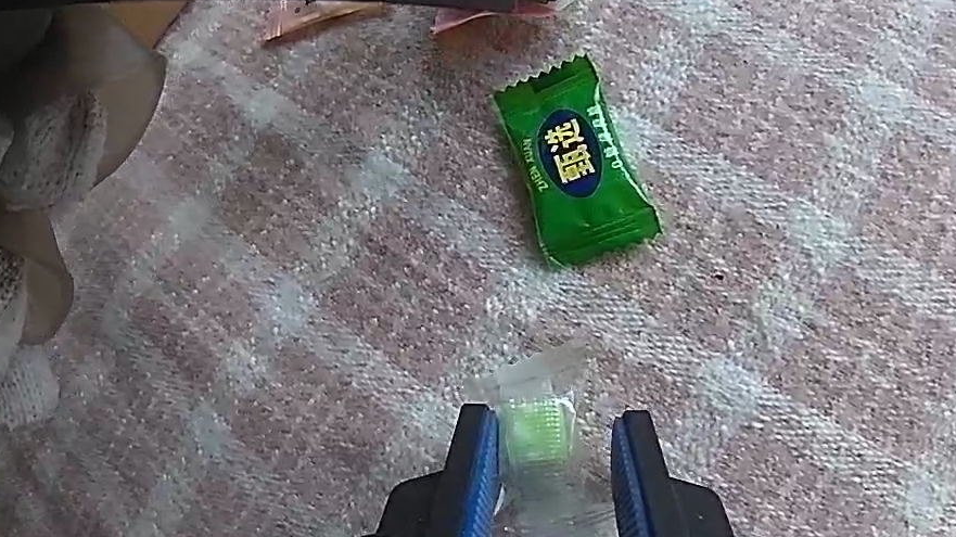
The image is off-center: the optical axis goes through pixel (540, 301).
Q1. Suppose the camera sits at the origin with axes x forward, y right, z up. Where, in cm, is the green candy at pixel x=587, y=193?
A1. (14.1, 0.9, 1.4)

